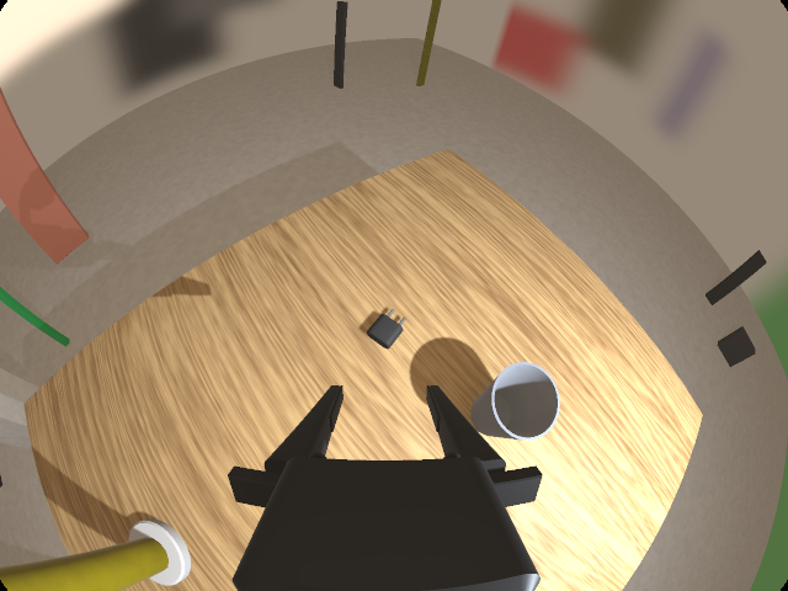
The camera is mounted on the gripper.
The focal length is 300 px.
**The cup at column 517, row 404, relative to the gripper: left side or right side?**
right

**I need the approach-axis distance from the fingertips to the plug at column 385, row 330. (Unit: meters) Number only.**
0.223

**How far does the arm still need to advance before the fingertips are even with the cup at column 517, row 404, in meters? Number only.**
0.176

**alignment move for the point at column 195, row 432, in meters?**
left by 0.236 / down by 0.130

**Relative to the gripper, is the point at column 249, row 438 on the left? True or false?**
true

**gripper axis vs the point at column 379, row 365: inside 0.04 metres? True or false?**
false

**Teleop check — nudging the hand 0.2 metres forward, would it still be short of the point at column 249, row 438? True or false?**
false

